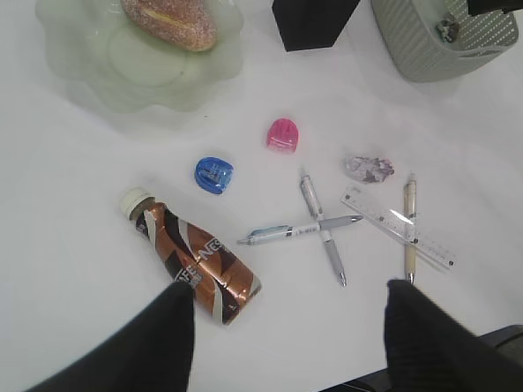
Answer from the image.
To grasp the coffee, the jaws have to slide left.
The scene depth at the coffee is 0.41 m.
